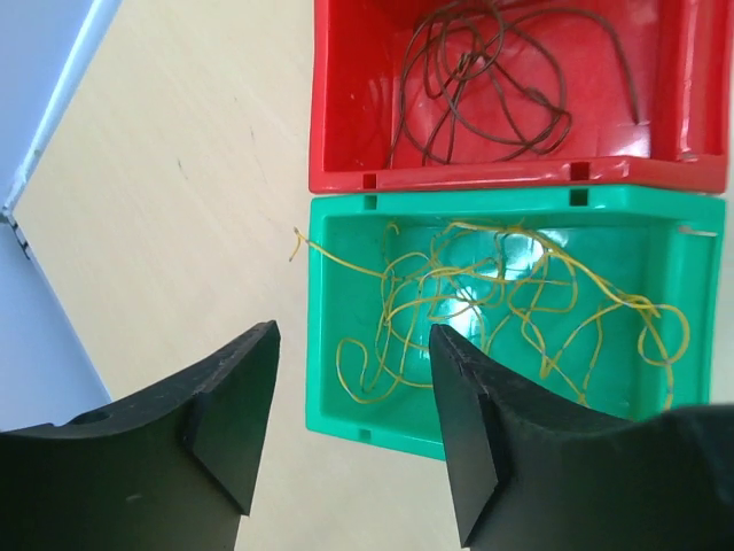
Point [662, 223] — depth? Tell me briefly.
Close to 18.9 cm.
Point [143, 78] — depth? Tell me briefly.
Close to 38.5 cm.
Point [266, 489] — depth? Tell me briefly.
Close to 34.8 cm.
